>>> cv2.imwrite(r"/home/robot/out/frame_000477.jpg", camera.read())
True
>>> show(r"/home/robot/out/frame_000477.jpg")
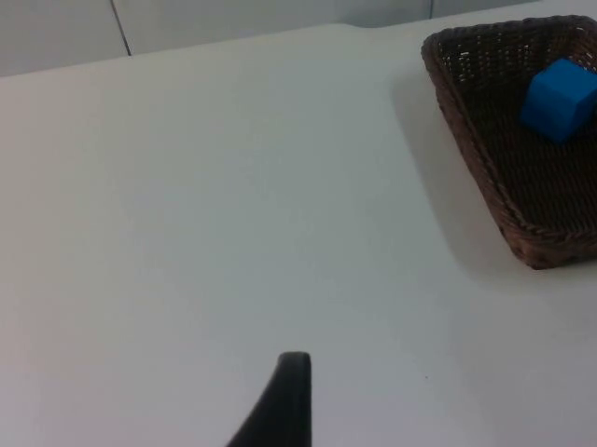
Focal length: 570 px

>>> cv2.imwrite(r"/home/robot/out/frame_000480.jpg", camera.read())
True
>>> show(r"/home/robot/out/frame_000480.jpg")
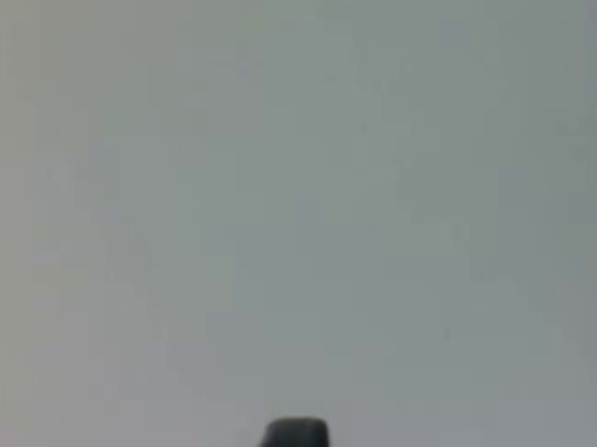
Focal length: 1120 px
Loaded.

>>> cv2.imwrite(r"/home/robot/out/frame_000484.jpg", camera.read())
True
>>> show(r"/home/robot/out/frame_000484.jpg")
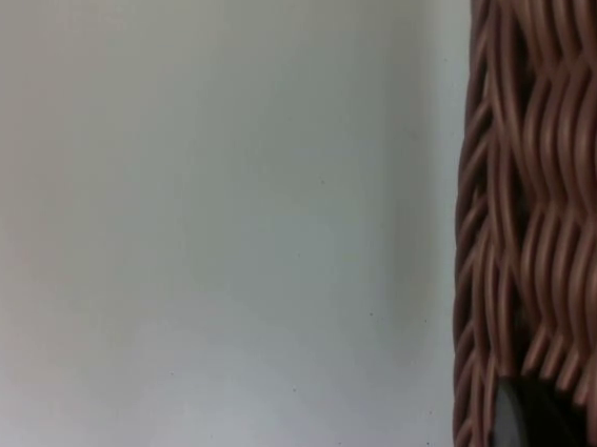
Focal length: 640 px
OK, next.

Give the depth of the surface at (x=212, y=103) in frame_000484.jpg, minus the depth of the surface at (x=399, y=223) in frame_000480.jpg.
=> -0.208 m
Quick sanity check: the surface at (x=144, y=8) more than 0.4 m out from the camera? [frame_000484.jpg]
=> no
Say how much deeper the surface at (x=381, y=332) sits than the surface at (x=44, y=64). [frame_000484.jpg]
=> 0.076 m
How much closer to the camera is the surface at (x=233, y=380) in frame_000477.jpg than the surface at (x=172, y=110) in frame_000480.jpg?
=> 0.132 m
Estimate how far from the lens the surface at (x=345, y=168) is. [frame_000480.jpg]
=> 0.527 m
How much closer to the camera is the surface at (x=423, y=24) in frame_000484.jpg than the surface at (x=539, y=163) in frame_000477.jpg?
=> 0.202 m
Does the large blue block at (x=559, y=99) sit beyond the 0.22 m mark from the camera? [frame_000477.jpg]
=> yes
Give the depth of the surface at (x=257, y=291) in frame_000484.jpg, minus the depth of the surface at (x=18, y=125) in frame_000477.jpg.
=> -0.336 m
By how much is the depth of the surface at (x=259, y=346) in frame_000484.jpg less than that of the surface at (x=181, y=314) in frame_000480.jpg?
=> 0.172 m
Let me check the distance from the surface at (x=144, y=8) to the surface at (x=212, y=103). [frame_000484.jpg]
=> 0.048 m
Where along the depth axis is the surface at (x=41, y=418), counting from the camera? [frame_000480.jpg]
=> 0.461 m
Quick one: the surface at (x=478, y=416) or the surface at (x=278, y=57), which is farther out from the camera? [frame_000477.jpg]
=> the surface at (x=278, y=57)
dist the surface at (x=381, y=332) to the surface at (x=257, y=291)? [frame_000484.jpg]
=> 0.076 m
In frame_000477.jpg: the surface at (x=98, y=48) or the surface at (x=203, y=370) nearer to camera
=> the surface at (x=203, y=370)
